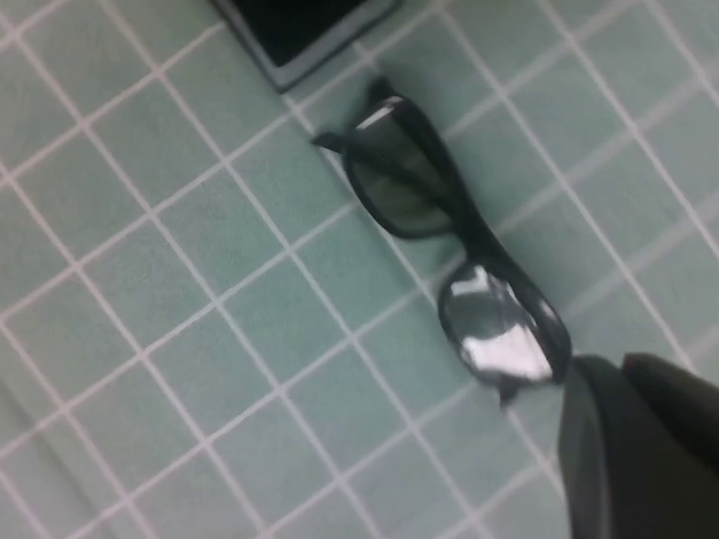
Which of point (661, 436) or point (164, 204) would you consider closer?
point (661, 436)

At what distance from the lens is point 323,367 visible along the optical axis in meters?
0.317

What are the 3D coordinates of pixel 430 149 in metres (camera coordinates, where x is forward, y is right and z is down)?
(0.320, 0.033, -0.055)

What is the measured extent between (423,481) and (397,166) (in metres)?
0.145

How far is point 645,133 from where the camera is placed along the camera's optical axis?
0.329 meters

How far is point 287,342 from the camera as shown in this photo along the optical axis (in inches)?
12.44

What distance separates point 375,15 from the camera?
303mm

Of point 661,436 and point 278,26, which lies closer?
point 661,436

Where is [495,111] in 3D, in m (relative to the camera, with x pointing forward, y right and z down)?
(0.325, 0.063, -0.073)

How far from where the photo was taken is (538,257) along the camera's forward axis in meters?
0.324

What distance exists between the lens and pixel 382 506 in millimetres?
317

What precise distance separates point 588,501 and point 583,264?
23.8 centimetres

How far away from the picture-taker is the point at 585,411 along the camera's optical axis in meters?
0.104

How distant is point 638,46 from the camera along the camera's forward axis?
0.330 m

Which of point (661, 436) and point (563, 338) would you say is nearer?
point (661, 436)

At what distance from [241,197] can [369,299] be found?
2.94 inches

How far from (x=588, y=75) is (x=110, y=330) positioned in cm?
24.8

